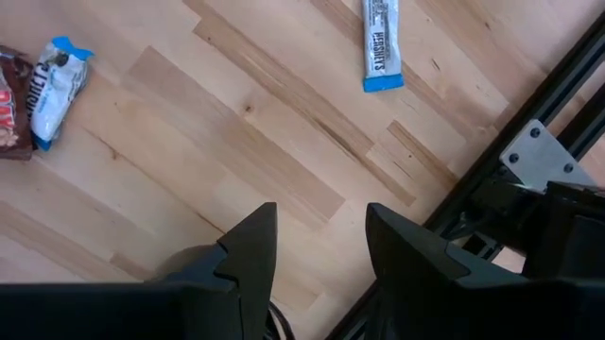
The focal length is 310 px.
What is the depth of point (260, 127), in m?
0.272
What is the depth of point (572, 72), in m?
0.282
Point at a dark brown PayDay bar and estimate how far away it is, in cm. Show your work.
Position in the image: (15, 149)
Opposite edges: (16, 51), (16, 159)
Apparent size = 159 - 51 = 108 px
Physical size ≈ 8.0 cm
Distance = focal length × physical size / apparent size = 310 × 8.0 / 108 = 23.0 cm
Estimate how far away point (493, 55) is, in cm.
28.8
